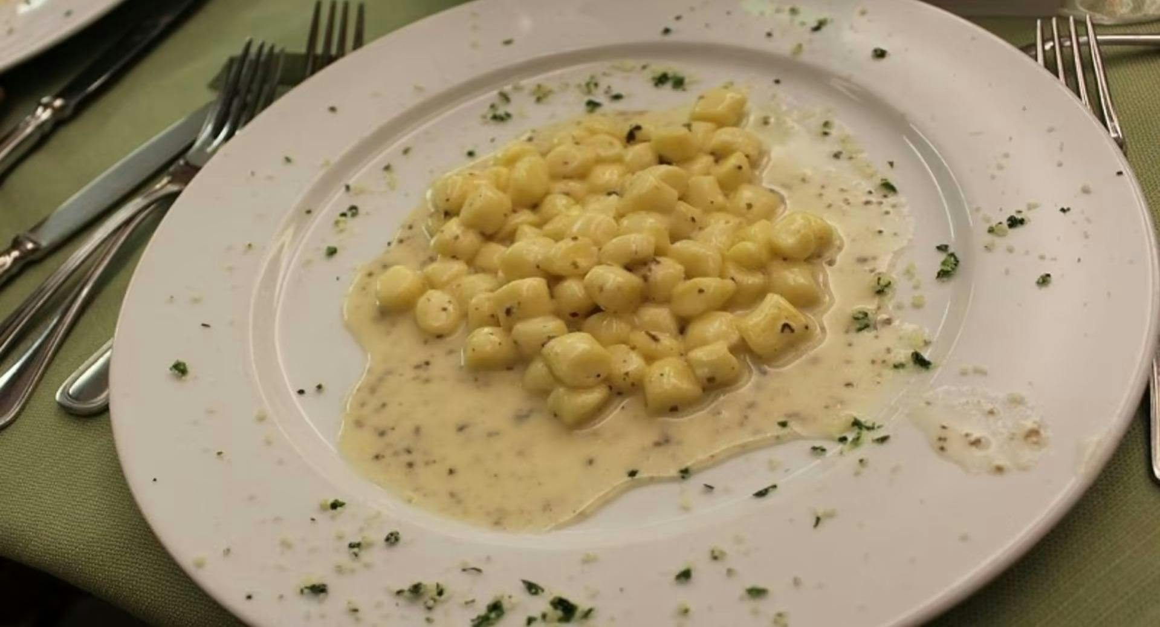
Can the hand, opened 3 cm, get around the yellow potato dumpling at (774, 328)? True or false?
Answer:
True.
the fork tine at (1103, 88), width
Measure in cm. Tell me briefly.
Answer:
About 0.3 cm.
